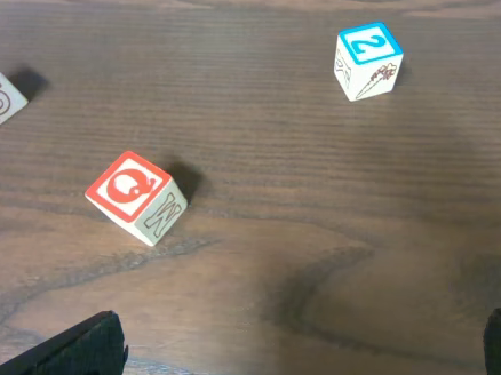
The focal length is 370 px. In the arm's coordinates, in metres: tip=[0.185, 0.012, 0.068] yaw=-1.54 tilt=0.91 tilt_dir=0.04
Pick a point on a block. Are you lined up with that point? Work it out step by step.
Block: at (135, 193)
Where the gripper would land, going straight down: (299, 364)
Error right in the image ≈ -0.077 m
Error up in the image ≈ 0.069 m
Image right, in the arm's axes = (cos(yaw), sin(yaw)) = (cos(-1.54), sin(-1.54)) = (0.031, -1.000)
Image up, in the arm's axes = (-sin(yaw), cos(yaw)) = (1.000, 0.031)
Move = error right × image right + error up × image up = -0.077 × (0.031, -1.000) + 0.069 × (1.000, 0.031) = (0.067, 0.079) m
New position = tip + move = (0.185, 0.012) + (0.067, 0.079) = (0.252, 0.091) m
Distance to move = √(0.067² + 0.079²) = 0.104 m
Lined up (within 0.02 m)? 0.104 ≥ 0.02, so no
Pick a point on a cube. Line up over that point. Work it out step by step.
Cube: at (368, 54)
Where the gripper would land, going straight down: (299, 364)
Error right in the image ≈ 0.037 m
Error up in the image ≈ 0.158 m
Image right, in the arm's axes = (cos(yaw), sin(yaw)) = (cos(-1.54), sin(-1.54)) = (0.031, -1.000)
Image up, in the arm's axes = (-sin(yaw), cos(yaw)) = (1.000, 0.031)
Move = error right × image right + error up × image up = 0.037 × (0.031, -1.000) + 0.158 × (1.000, 0.031) = (0.159, -0.032) m
New position = tip + move = (0.185, 0.012) + (0.159, -0.032) = (0.344, -0.020) m
Distance to move = √(0.159² + (-0.032)²) = 0.162 m
Lined up before the move (within 0.02 m)? 0.162 ≥ 0.02, so no
